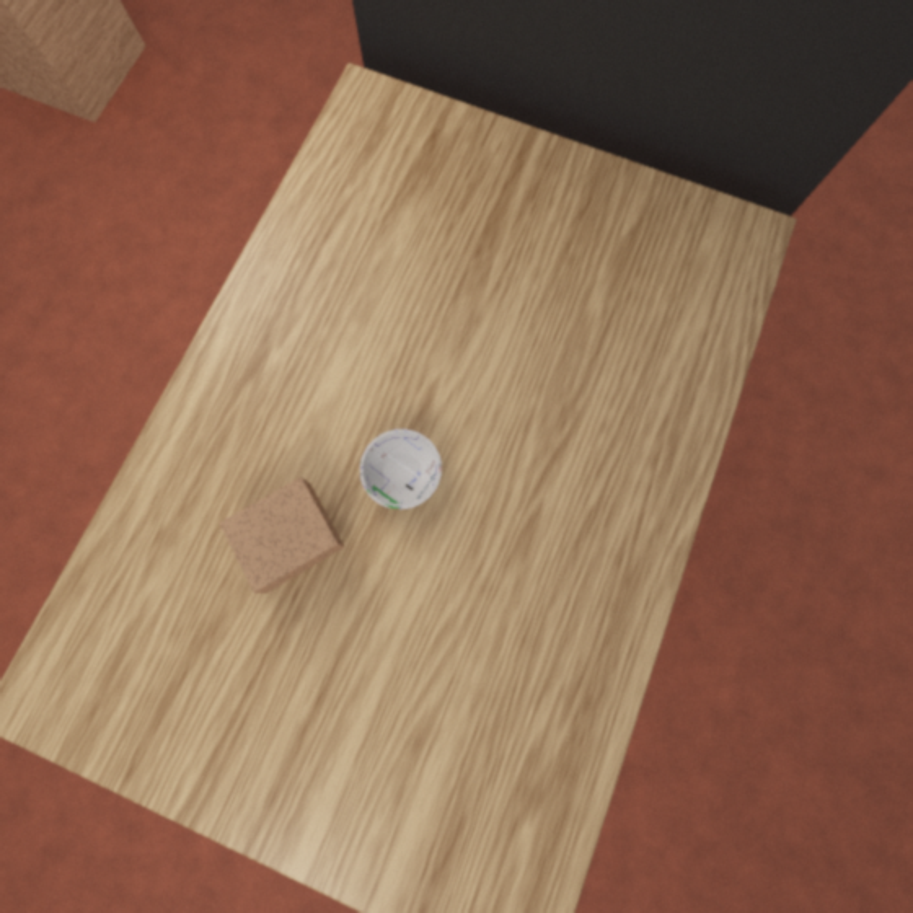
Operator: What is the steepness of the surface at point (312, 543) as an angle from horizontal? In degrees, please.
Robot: 0°
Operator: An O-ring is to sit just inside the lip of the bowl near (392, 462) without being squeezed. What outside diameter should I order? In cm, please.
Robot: 7.8 cm
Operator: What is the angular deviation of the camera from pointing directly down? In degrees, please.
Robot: 13°
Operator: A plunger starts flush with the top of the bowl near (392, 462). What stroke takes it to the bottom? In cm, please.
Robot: 2.0 cm
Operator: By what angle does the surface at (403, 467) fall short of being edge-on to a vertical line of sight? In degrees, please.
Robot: 90°
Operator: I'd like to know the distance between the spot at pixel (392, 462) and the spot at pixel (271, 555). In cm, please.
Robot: 15.2 cm
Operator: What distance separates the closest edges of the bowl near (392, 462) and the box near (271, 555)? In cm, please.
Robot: 4.7 cm
